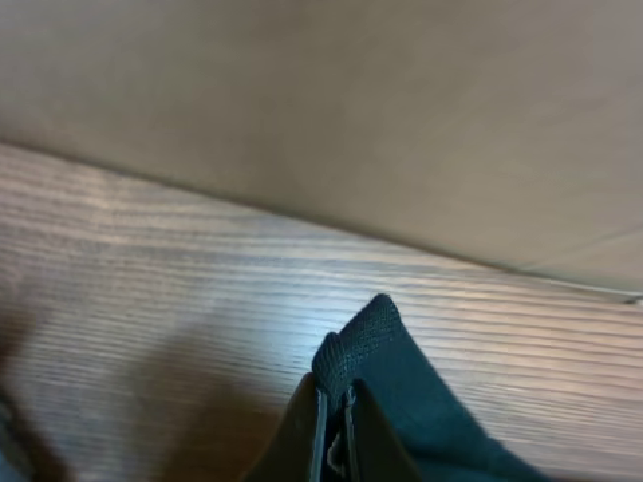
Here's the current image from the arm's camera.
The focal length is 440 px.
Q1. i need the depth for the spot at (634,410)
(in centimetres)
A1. 31.7 cm.

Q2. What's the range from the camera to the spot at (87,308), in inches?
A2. 9.7 in.

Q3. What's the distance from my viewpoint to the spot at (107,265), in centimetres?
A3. 25.5 cm.

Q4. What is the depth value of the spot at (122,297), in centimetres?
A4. 25.2 cm.

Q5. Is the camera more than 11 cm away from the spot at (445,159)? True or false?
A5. True.

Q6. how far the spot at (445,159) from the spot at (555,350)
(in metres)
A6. 0.200 m.

